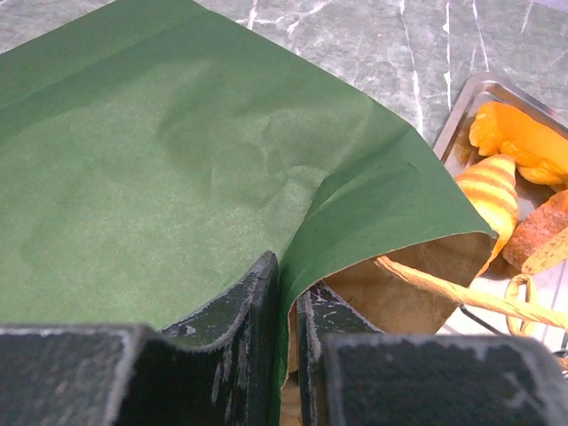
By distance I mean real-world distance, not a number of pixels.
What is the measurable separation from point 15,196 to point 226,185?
137 mm

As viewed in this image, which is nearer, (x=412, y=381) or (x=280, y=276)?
(x=412, y=381)

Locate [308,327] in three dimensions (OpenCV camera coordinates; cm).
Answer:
(0.5, 2.3, 7.8)

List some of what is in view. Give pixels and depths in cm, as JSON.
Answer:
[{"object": "striped croissant", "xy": [493, 189], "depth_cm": 32.1}, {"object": "brown slice", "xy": [562, 223], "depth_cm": 30.3}]

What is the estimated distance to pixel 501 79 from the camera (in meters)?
0.415

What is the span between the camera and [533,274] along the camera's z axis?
338mm

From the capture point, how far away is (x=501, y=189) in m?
0.323

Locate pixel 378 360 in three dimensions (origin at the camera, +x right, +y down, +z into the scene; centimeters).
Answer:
(0.8, 1.3, 3.3)

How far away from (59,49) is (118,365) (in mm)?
353

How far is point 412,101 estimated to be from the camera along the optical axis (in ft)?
1.292

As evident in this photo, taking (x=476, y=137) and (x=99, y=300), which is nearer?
(x=99, y=300)

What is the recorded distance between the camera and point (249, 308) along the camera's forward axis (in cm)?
8.9

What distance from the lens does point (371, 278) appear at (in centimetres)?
16.2

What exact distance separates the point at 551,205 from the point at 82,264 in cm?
35.6

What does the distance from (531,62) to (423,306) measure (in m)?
0.434

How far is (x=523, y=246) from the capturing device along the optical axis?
31.5 cm

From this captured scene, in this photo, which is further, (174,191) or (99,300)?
(174,191)

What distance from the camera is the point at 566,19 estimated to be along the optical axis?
0.486 metres
